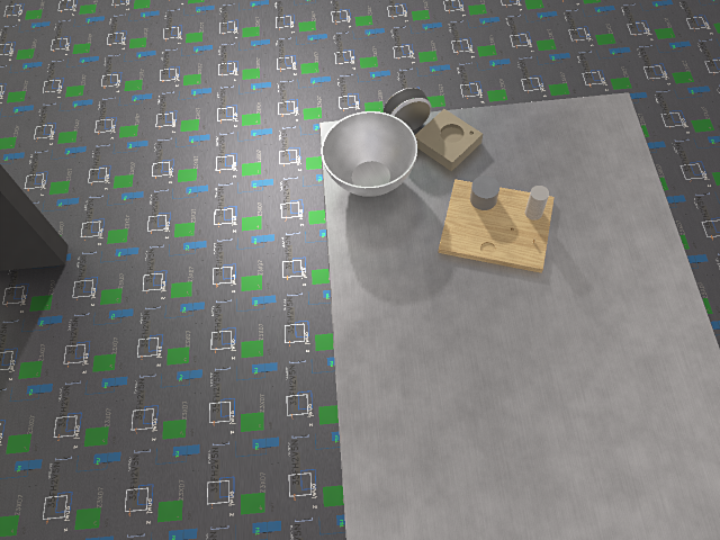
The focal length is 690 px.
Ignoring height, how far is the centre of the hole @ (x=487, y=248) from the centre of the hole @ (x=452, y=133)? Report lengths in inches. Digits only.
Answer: 9.4
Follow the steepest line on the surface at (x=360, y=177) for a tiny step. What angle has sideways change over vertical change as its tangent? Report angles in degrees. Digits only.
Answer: 90
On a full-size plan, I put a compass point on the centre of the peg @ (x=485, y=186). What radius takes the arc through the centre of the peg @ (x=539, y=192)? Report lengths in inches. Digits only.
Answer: 3.5
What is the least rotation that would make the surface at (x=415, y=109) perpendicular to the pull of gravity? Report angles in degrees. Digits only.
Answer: 90
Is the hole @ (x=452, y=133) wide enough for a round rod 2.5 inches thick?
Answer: no
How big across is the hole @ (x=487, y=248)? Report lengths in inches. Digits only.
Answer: 1.0
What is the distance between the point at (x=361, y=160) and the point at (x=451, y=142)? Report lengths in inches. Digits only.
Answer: 6.6
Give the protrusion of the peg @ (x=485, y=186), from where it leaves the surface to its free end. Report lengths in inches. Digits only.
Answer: 1.4
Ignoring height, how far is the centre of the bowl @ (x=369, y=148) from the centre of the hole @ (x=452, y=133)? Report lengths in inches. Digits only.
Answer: 6.6
